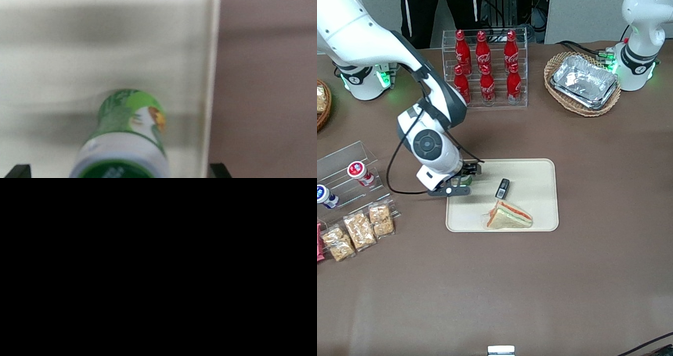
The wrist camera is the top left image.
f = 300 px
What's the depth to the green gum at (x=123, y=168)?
about 15.0 centimeters
